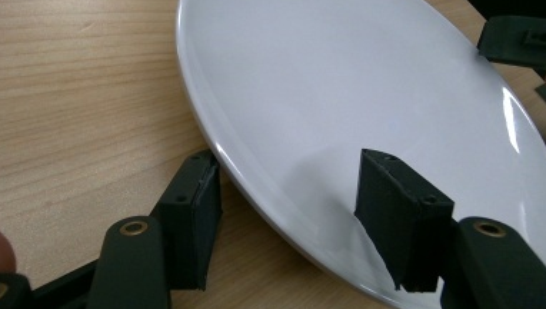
> Of the spot at pixel (338, 252) and the spot at pixel (165, 152), which sits deeper in the scene?
The spot at pixel (165, 152)
> Of the spot at pixel (486, 209) and the spot at pixel (3, 143), which sits deeper in the scene?
The spot at pixel (486, 209)
> Between the spot at pixel (3, 143) and the spot at pixel (20, 200), what's the distance? Give it in millimetres. Roughly is fine.
Roughly 20 millimeters
> At what distance from the camera does the spot at pixel (353, 252) appear? Give it in millimetres. Roughly is fine.
Roughly 90 millimeters
> How far is the spot at pixel (486, 209) located from the spot at pixel (353, 252)? Give it in millimetres. Roughly is fine.
Roughly 93 millimeters
